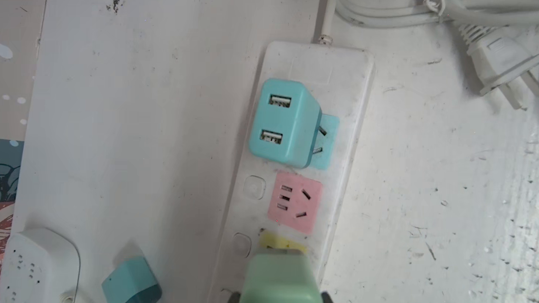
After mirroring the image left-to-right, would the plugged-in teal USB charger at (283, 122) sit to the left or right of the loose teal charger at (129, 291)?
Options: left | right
left

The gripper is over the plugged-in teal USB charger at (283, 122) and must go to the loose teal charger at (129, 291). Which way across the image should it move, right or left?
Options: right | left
left

